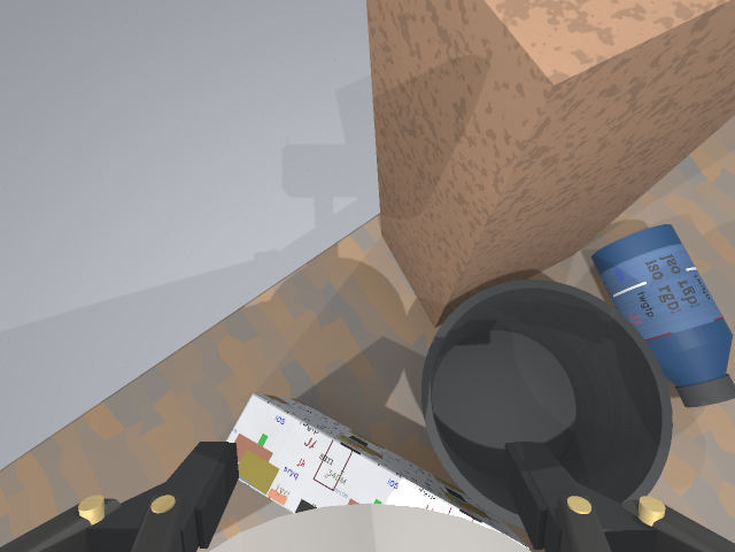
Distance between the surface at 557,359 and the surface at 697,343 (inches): 3 inches
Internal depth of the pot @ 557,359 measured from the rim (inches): 3 inches
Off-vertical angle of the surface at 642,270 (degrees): 54°
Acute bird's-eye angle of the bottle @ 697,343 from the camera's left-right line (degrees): 74°
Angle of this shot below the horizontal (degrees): 72°
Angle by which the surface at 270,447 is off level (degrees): 0°
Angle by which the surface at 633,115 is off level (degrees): 90°
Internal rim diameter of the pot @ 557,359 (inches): 4 inches
